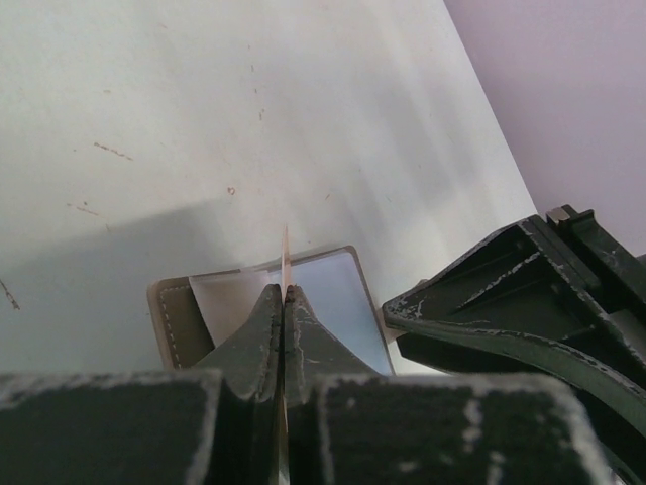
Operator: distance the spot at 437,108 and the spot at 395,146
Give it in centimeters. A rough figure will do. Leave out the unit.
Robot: 13
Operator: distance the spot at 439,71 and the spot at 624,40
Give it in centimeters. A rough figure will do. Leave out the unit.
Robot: 27
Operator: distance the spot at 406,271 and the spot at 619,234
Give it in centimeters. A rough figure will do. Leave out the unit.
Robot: 51
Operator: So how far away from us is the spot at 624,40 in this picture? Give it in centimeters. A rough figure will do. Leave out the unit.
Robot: 58
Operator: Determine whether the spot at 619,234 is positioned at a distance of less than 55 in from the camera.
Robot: Yes
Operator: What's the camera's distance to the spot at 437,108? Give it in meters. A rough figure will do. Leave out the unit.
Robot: 0.45
